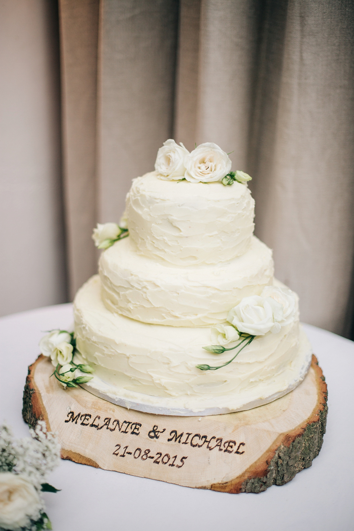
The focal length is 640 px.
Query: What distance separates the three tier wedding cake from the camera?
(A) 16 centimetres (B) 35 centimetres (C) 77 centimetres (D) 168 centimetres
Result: C
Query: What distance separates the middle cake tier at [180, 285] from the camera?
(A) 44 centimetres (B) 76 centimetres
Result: B
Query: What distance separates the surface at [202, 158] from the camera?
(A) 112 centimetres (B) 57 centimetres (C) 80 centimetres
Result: C
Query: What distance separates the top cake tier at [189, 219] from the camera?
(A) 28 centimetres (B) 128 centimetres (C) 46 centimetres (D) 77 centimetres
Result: D
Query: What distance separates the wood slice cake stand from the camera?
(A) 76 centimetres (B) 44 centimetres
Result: A
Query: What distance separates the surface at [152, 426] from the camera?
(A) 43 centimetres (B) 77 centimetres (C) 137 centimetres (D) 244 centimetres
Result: B
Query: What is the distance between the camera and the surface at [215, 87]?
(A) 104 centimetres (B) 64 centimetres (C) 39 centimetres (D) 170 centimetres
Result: A
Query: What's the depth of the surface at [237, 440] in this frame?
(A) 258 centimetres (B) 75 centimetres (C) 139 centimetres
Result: B
